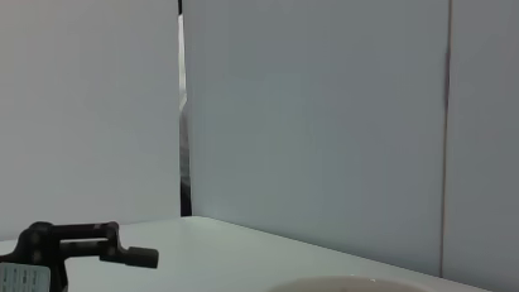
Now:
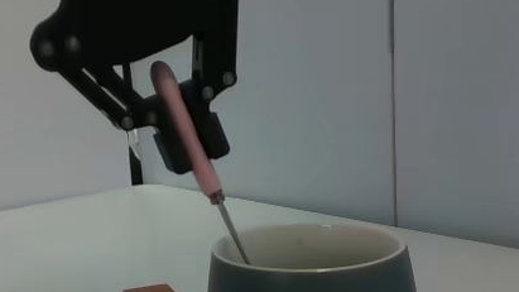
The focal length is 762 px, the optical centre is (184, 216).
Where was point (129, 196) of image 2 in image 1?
[179, 228]
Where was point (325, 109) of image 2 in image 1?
[376, 156]
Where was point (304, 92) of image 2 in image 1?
[357, 138]
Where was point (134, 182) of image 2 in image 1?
[183, 213]
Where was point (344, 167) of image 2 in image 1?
[392, 214]
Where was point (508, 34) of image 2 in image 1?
out of view
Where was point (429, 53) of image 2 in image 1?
[483, 110]
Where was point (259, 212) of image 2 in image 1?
[305, 253]
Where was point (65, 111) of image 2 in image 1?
[121, 142]
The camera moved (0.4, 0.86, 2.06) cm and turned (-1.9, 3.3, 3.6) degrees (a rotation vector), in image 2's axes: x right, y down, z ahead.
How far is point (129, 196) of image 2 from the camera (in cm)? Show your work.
Match in image 1: (179, 228)
Lens distortion: small
With the camera's turn undone = (179, 228) rotated by (1.9, -3.3, -3.6) degrees = (135, 204)
Disparity in y = 204 - 196 = 8 px, too small to triangulate
Estimated depth ≈ 95.3 cm
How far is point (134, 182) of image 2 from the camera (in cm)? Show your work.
Match in image 1: (183, 213)
Lens distortion: small
With the camera's turn undone = (183, 213) rotated by (1.9, -3.3, -3.6) degrees = (138, 189)
Disparity in y = 189 - 182 = 7 px, too small to triangulate
Estimated depth ≈ 104.2 cm
